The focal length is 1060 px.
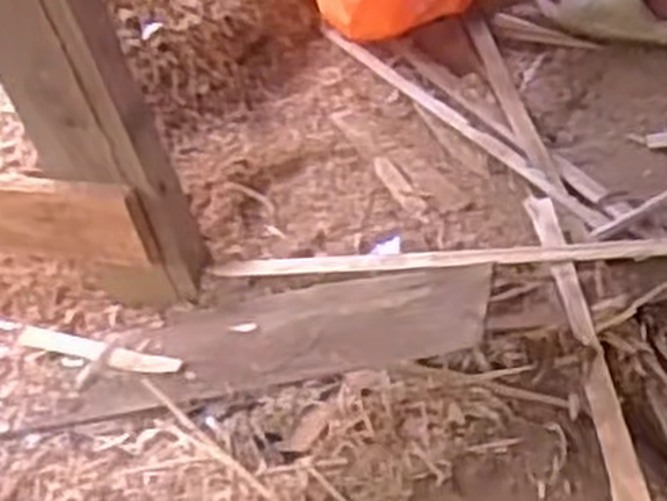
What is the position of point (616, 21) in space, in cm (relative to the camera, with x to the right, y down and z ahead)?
(36.5, -29.8, 133.2)

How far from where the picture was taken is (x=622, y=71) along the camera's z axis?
1.306 metres

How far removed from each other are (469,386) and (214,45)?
635 millimetres

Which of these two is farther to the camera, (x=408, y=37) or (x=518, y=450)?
(x=408, y=37)

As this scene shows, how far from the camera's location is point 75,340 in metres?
1.237

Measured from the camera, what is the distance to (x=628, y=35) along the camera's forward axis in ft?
4.358

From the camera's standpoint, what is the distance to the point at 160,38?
133.6cm

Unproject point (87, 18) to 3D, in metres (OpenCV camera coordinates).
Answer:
(-0.215, -0.207, 0.981)

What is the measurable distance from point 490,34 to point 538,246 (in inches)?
17.42

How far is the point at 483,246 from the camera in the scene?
1113mm

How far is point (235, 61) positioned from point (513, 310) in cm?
57.5

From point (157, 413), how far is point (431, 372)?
0.295 meters

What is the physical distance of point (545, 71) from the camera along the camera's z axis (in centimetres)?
135.1

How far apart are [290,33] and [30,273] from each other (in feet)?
1.516

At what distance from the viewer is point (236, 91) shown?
4.490 ft

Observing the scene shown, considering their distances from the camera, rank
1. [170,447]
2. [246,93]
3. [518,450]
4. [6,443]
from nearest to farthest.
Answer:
[518,450] → [170,447] → [6,443] → [246,93]

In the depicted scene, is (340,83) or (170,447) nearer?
(170,447)

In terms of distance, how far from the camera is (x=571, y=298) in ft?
3.289

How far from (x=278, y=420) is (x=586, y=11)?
2.298 feet

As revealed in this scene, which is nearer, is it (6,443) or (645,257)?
(645,257)

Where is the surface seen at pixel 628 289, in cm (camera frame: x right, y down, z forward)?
(28.0, 3.8, 98.5)

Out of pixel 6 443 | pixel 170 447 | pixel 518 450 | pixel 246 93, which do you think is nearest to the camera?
pixel 518 450

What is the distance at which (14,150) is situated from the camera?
1361 millimetres
